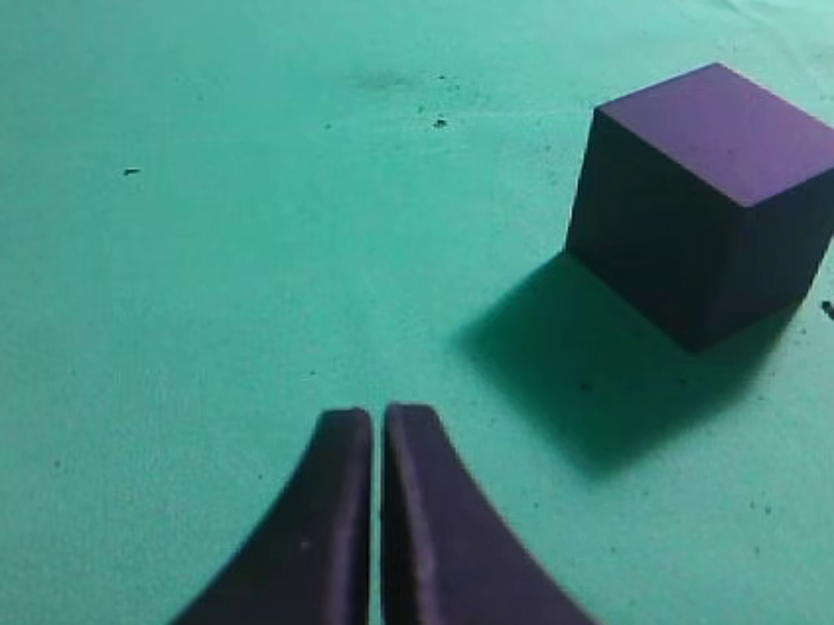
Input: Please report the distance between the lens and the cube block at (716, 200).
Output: 276 millimetres
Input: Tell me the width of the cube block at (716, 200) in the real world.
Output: 85 millimetres
